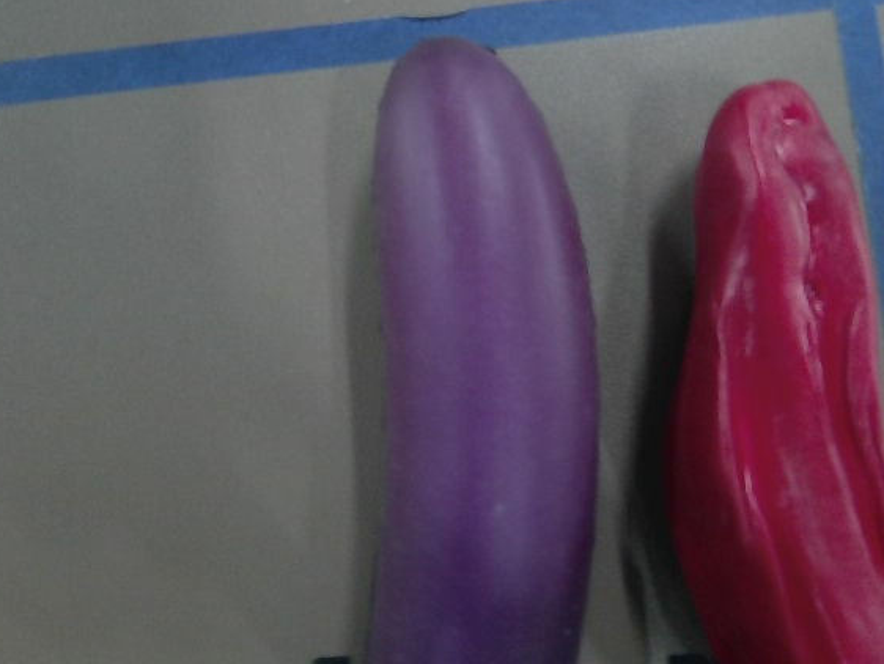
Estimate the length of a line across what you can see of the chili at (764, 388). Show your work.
Real span ≈ 3.7 cm
Edges: (674, 404), (879, 368)
Span in pixels = √((879 - 674)² + (404 - 368)²) = 208 px
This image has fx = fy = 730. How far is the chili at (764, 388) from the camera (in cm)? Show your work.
Depth = focal length × real span / span in pixels = 730 × 3.7 / 208 = 13.0 cm
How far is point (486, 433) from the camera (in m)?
0.124
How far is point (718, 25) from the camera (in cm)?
16.7
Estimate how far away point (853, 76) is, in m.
0.167
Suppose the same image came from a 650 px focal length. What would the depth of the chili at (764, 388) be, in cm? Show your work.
Depth = focal length × real span / span in pixels = 650 × 3.7 / 208 = 11.6 cm
